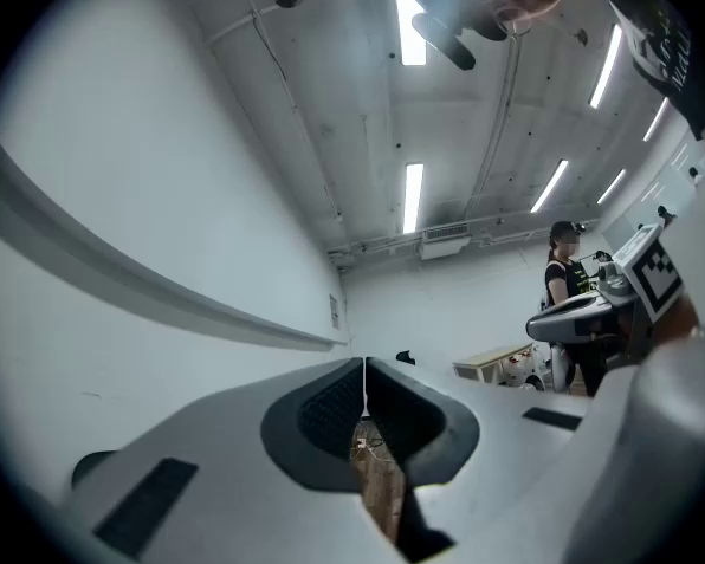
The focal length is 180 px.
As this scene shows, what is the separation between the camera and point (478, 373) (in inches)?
75.07

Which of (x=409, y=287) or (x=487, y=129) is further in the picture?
(x=409, y=287)

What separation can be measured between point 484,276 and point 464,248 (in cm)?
80.4

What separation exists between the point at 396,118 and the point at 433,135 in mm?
555

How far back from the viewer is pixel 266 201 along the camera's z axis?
148.0cm

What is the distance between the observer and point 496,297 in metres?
3.17

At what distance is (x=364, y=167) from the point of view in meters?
2.09

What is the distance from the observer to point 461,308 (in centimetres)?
326.6

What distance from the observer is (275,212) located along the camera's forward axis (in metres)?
1.61

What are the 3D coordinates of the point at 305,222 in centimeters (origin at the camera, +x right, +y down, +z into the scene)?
(-68.4, -85.7, 247.4)

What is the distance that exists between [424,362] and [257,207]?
11.284 feet

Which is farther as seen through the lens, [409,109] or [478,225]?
[478,225]

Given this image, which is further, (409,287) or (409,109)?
(409,287)

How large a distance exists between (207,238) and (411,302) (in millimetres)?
3434

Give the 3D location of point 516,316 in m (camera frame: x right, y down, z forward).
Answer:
(3.426, 0.769, 2.911)

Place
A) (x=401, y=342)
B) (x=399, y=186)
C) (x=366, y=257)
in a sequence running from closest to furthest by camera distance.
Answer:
(x=399, y=186) < (x=401, y=342) < (x=366, y=257)

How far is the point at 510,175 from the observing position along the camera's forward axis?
2.23m

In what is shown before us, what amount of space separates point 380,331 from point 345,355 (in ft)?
2.62

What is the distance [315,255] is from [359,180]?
49.70 inches

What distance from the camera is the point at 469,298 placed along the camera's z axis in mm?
3307

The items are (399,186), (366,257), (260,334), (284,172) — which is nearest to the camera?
(260,334)

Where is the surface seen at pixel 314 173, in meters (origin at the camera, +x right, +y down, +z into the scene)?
(-0.468, -1.293, 1.894)

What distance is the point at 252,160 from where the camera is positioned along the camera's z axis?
129.2cm
